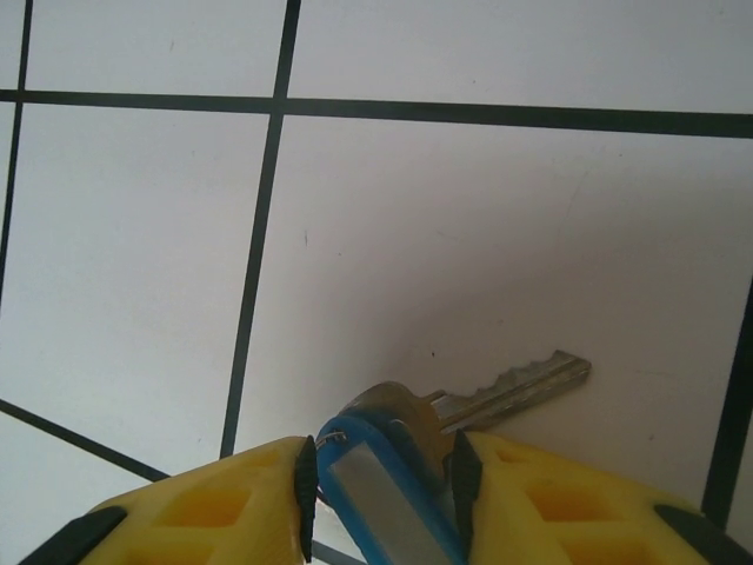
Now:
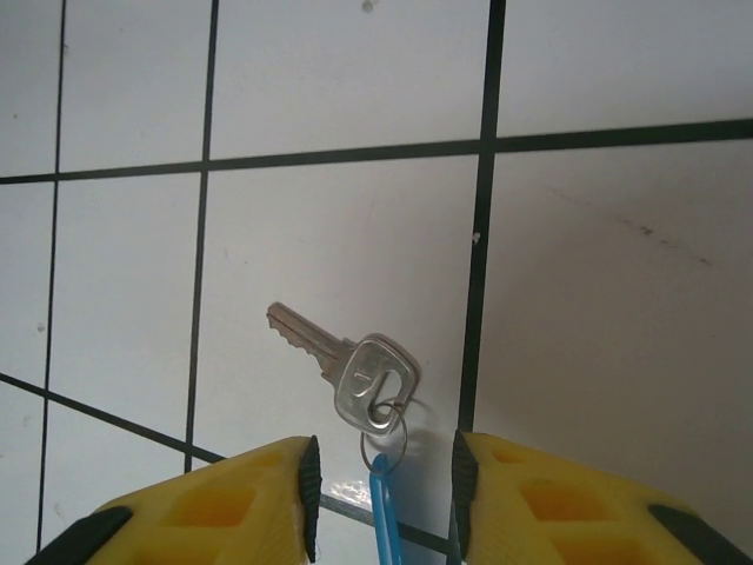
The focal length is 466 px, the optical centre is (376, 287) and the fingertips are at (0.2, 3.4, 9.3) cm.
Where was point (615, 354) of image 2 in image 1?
out of view
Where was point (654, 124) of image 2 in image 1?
out of view
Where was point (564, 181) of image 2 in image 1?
out of view
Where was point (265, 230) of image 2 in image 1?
[378, 211]
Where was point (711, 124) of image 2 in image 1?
out of view
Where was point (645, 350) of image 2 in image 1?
out of view
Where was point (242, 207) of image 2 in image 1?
[341, 174]
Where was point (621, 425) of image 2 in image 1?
out of view
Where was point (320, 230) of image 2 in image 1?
[480, 221]
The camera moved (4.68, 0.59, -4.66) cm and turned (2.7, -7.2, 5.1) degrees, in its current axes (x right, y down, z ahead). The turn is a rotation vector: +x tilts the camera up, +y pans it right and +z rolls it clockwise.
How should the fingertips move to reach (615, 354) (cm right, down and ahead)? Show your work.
In image 1: out of view, so can't triangulate
Estimated depth ≈ 9.8 cm
Right of the camera = (x − centre x) × depth / focal length = (615 − 376) × 9.8 / 466 = 5.0 cm
Down from the camera = (y − centre y) × depth / focal length = (354 − 287) × 9.8 / 466 = 1.4 cm
Offset = (right, down, depth) − fingertips = (5.0, 1.4, 9.8) − (0.2, 3.4, 9.3) = (4.8, -2.0, 0.5) cm
Is that point where the fingertips would close? maybe
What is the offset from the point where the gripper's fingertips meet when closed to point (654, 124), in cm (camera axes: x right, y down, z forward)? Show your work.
In image 1: out of view, so can't triangulate
Estimated depth ≈ 9.4 cm
Right of the camera = (x − centre x) × depth / focal length = (654 − 376) × 9.4 / 466 = 5.6 cm
Down from the camera = (y − centre y) × depth / focal length = (124 − 287) × 9.4 / 466 = -3.3 cm
Offset = (right, down, depth) − fingertips = (5.6, -3.3, 9.4) − (0.2, 3.4, 9.3) = (5.4, -6.7, 0.1) cm
Is that point where the fingertips would close? no
